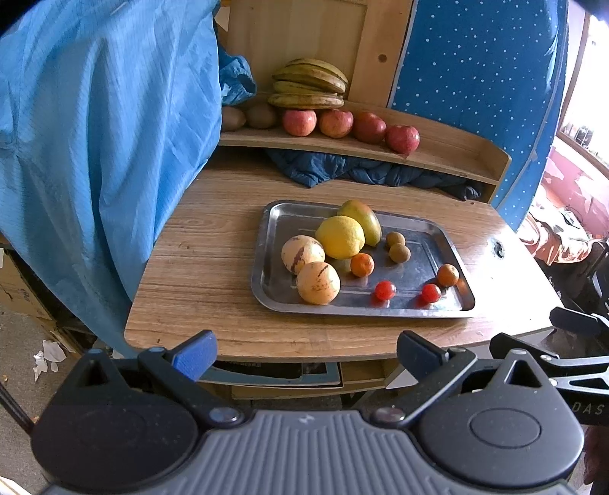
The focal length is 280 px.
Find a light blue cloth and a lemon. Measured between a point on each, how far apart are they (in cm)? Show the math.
Light blue cloth: pixel (110, 93), depth ≈ 21.2 cm
Lemon: pixel (341, 238), depth ≈ 34.3 cm
Gap in the image plane ≈ 30.2 cm
Depth gap = 34.3 - 21.2 = 13.1 cm
Straight-line distance = √(gap in the image plane² + depth gap²) = √(30.2² + 13.1²) = 32.9 cm
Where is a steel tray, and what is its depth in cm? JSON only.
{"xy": [286, 219], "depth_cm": 42.2}
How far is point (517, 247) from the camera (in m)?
0.482
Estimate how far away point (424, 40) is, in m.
0.413
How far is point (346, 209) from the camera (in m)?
0.381
